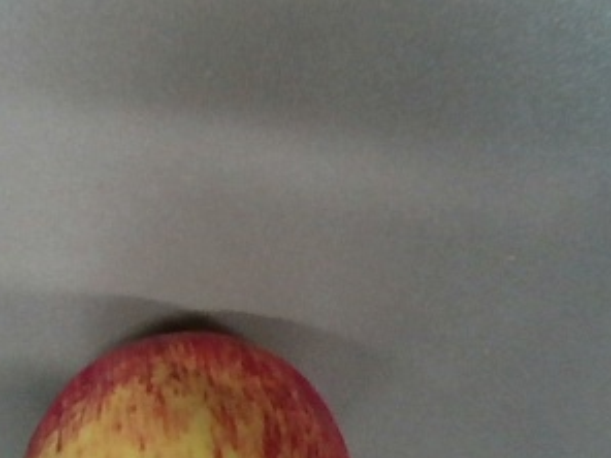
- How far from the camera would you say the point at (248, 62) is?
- 16.6 centimeters
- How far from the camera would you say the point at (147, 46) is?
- 16.3 centimeters
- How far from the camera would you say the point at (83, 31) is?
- 16.1 centimeters
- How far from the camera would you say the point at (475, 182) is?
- 18.0 centimeters
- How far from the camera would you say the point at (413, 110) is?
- 17.3 centimeters
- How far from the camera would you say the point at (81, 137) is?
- 16.8 centimeters
